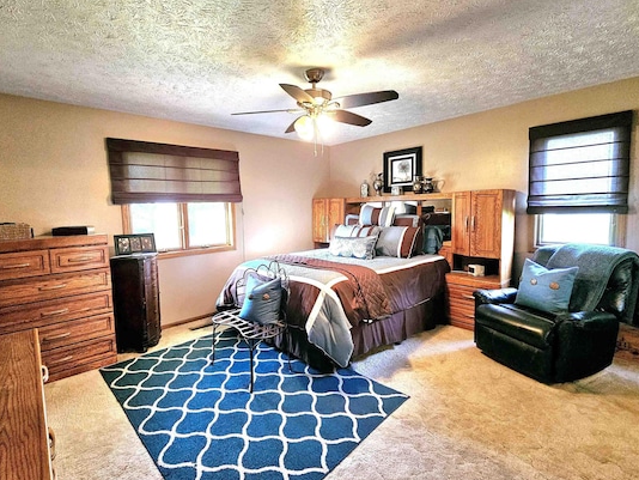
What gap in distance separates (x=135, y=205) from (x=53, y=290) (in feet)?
4.26

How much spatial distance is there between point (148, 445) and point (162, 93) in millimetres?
2863

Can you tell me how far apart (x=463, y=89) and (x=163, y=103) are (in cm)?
303

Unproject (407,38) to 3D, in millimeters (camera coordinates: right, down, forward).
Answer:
(583, -1351, 2100)

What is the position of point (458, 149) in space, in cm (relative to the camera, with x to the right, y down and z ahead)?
(179, -119, 417)

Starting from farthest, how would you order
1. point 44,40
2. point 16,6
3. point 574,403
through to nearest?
1. point 574,403
2. point 44,40
3. point 16,6

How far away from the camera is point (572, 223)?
3.52m

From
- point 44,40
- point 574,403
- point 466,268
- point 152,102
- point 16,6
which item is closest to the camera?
point 16,6

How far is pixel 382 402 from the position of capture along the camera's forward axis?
7.78ft

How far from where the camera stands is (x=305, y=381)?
2.66 meters

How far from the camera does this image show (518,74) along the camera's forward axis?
9.22ft

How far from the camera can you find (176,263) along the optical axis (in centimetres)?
385

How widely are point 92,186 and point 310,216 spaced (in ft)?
10.4

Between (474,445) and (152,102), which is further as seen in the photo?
(152,102)

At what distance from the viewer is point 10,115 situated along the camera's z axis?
2.70 m

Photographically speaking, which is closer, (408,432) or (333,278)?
(408,432)

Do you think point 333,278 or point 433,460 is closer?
point 433,460

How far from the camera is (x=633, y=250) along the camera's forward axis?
10.3ft

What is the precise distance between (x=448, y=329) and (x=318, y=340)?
6.10 ft

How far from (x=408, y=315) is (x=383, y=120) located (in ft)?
8.08

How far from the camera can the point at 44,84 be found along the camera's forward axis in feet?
8.21

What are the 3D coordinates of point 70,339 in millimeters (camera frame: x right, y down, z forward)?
(-2200, 870, 2680)

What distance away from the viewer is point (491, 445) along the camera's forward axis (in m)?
1.98
